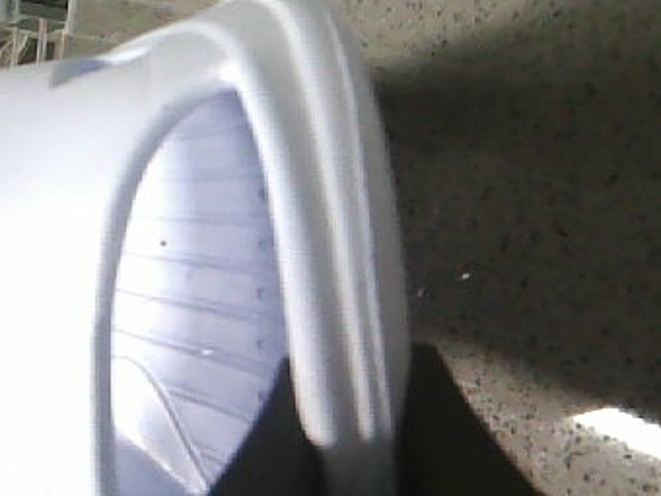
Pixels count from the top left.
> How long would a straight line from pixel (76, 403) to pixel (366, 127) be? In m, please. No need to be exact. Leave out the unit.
0.06
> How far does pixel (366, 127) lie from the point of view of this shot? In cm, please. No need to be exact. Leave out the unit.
11
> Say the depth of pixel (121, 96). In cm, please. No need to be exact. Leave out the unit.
14
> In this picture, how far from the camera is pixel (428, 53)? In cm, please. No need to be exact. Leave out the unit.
31
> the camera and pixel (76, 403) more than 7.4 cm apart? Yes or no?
Yes.
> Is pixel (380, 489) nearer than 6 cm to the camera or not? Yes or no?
No.
